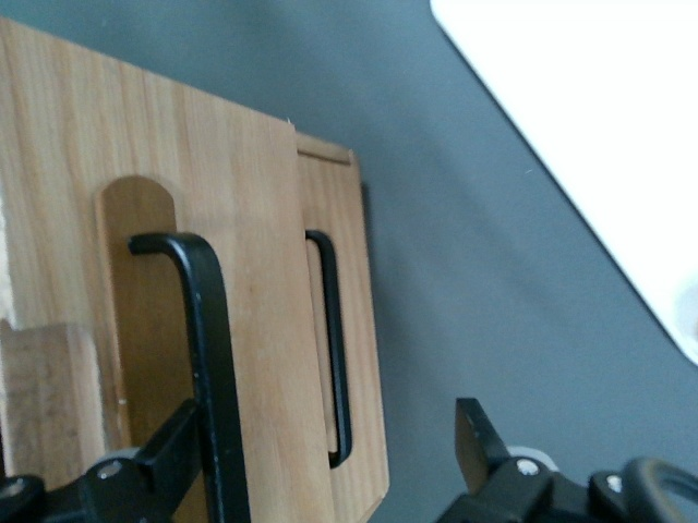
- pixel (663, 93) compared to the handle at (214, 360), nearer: The handle at (214, 360).
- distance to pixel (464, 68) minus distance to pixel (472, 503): 28.4 centimeters.
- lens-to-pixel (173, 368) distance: 15.5 centimeters.
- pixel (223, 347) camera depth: 13.8 centimeters.
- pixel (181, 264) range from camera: 13.5 centimeters.
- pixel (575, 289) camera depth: 33.3 centimeters.
